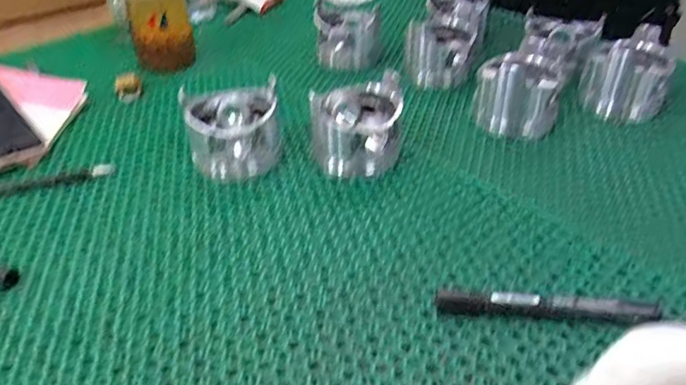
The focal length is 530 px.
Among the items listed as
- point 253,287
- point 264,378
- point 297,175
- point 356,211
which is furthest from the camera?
point 297,175

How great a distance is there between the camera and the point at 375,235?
43.8cm

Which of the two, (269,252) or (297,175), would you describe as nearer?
(269,252)

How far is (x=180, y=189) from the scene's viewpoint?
49.1cm

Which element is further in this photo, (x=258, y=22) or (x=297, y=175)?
(x=258, y=22)

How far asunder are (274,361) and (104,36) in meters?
0.58

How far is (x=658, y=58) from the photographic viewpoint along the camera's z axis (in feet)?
1.90

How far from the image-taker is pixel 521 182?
0.48 metres

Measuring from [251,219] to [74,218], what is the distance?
0.16m

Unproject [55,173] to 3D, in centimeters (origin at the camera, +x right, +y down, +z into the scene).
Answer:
(-27.9, -1.8, 51.6)

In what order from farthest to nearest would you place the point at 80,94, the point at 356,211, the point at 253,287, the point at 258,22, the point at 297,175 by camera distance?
the point at 258,22 → the point at 80,94 → the point at 297,175 → the point at 356,211 → the point at 253,287

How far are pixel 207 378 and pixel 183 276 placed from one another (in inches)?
3.75

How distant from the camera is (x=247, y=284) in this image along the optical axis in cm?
39.6

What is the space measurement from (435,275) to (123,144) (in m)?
0.35

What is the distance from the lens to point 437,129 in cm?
56.6

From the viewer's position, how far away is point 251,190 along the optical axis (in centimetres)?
48.6

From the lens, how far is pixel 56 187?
499 mm

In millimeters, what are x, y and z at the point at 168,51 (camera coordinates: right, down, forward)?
(-223, -179, 678)

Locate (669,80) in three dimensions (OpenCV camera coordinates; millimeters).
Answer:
(338, -117, 551)

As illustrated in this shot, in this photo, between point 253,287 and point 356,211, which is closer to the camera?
point 253,287

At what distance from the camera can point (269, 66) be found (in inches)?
32.16

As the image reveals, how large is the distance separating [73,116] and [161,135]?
0.11 meters

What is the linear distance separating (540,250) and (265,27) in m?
0.61
